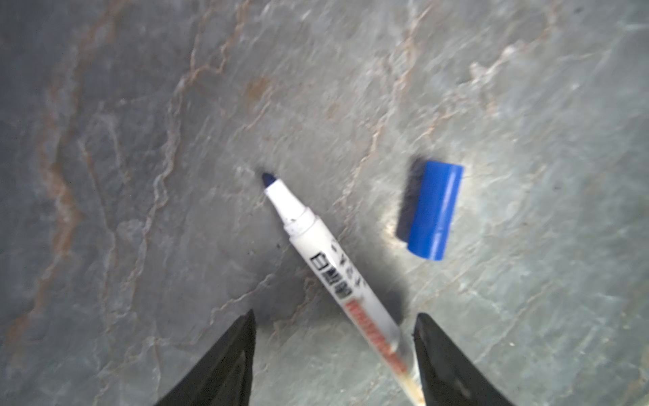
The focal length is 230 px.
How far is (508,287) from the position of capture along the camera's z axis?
0.348ft

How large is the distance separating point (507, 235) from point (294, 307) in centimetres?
9.8

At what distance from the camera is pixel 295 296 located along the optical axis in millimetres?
99

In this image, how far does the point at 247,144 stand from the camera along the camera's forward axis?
86mm

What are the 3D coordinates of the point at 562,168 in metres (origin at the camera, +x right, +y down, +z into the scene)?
(0.099, -0.013, 0.096)

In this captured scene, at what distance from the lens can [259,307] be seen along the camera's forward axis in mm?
99

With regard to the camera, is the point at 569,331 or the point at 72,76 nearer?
the point at 72,76

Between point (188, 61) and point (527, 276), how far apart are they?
0.163 metres

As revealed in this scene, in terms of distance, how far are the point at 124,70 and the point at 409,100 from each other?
0.101 m

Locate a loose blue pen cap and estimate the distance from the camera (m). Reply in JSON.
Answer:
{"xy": [430, 210], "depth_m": 0.084}

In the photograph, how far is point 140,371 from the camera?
10.1cm

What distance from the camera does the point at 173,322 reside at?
0.098m

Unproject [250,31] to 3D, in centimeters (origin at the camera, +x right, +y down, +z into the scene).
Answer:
(-2.7, -5.4, 7.9)

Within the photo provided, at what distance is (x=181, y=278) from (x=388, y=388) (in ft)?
0.355

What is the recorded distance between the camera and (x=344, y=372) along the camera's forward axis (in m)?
0.108

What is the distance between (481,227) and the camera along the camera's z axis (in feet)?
0.324

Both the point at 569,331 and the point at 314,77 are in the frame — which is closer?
the point at 314,77
